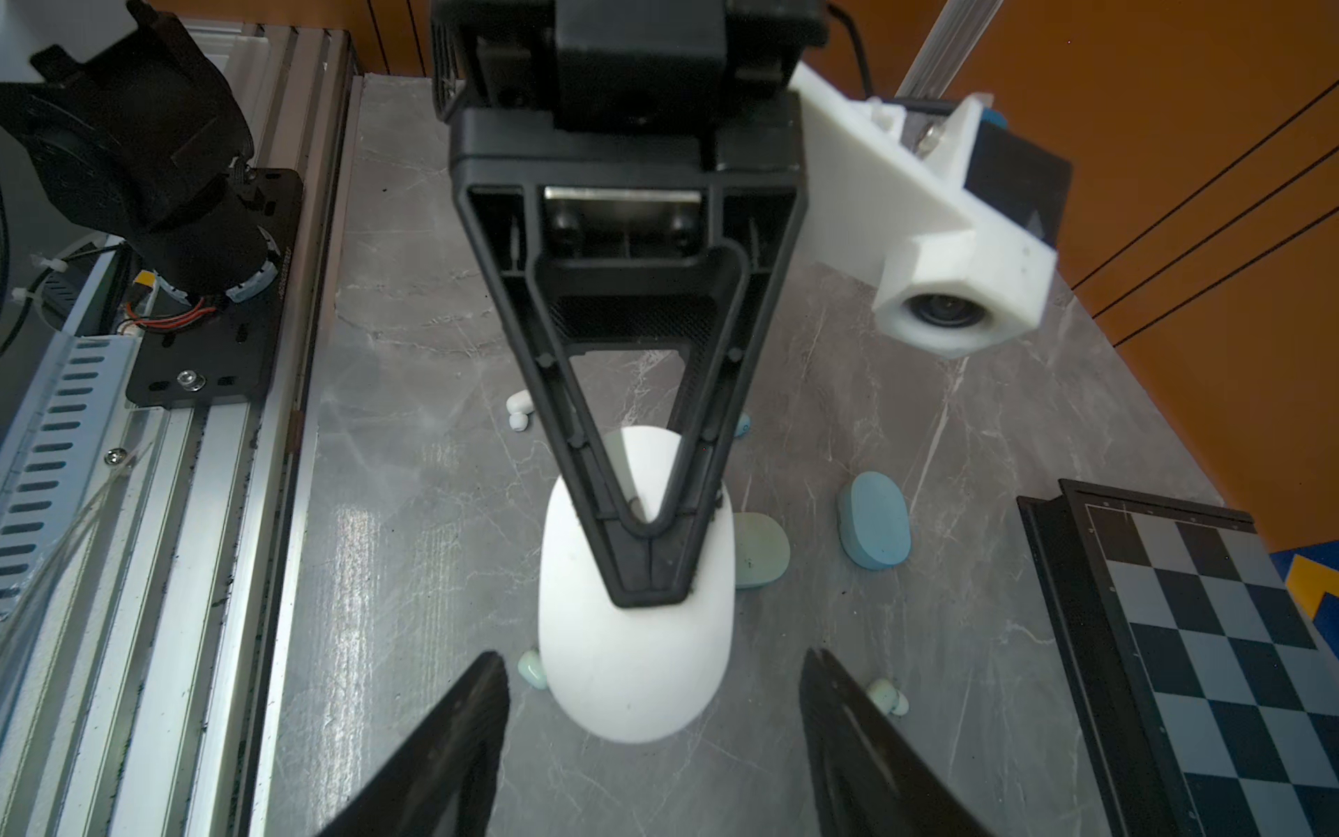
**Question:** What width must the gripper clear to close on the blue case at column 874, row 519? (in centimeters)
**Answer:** 4.7 cm

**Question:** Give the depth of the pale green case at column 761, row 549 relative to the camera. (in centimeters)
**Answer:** 28.4 cm

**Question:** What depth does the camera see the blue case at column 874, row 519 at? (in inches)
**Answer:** 12.1 in

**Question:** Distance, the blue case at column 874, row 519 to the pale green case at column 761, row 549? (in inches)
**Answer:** 3.3 in

